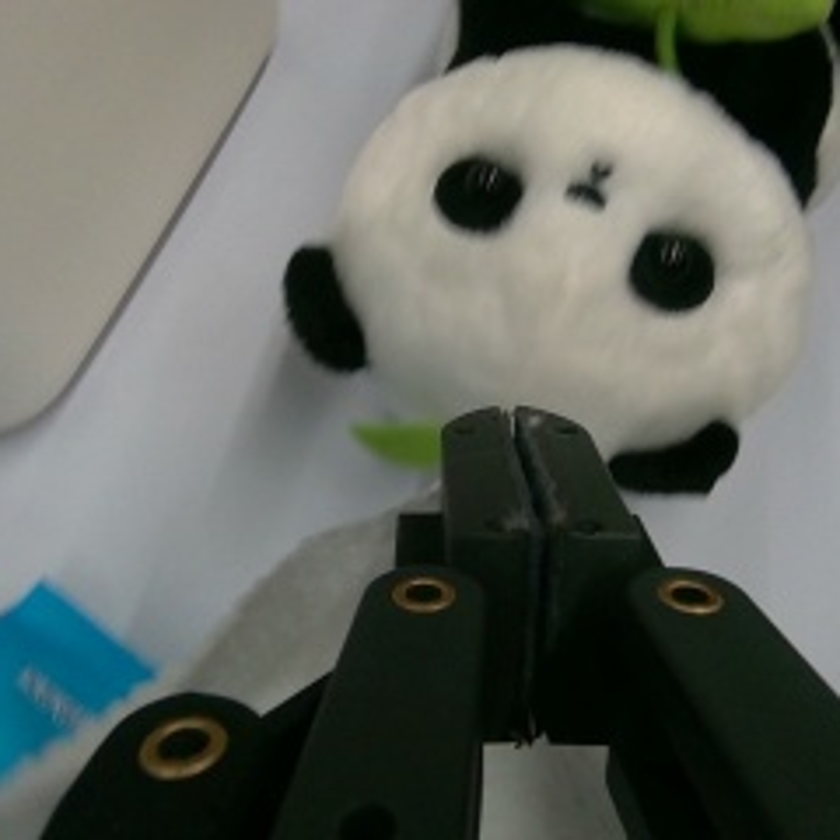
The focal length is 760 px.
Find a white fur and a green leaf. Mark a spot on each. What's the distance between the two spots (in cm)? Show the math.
White fur: at (505, 316), depth ≈ 18.8 cm
Green leaf: at (400, 442), depth ≈ 21.2 cm
Difference in the image plane ≈ 4.2 cm
Depth difference = 21.2 - 18.8 = 2.4 cm
Distance = √(difference in the image plane² + depth difference²) = √(4.2² + 2.4²) = 4.8 cm
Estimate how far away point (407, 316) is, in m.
0.198
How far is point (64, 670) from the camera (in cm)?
18.8
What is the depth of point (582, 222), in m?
0.184
